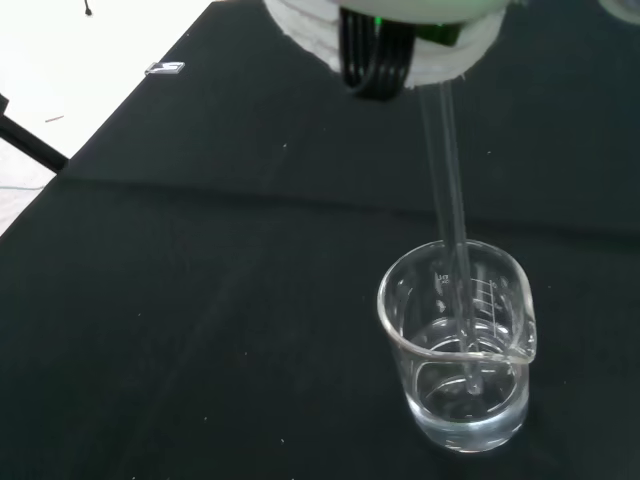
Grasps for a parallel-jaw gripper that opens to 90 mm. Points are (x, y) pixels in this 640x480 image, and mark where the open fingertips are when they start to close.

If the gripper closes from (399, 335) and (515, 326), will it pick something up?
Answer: No

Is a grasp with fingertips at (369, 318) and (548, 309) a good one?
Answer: Yes

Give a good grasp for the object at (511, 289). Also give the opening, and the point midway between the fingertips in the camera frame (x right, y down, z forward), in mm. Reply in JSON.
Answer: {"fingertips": [[365, 339], [554, 322]], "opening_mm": 88, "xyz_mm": [64, 43, 294]}

